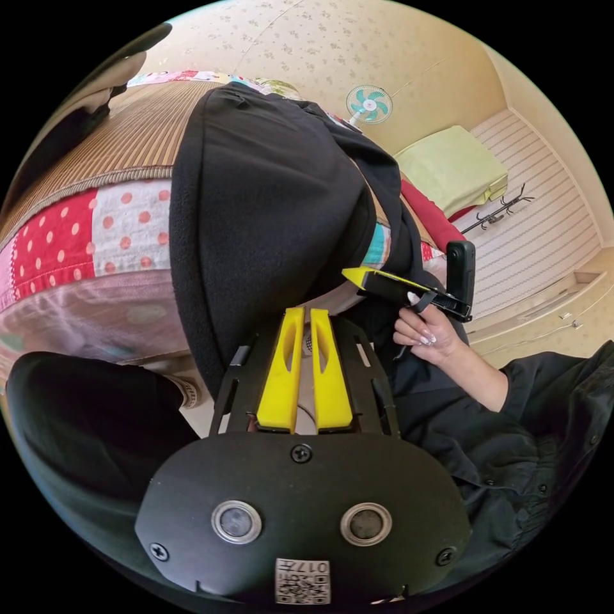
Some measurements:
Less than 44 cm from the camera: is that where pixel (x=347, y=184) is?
yes
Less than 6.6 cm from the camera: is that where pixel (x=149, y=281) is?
no
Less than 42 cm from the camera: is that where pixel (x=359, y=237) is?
yes
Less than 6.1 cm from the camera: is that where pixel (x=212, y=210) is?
no
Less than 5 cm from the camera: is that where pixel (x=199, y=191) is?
no
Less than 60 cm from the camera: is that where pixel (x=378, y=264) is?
yes
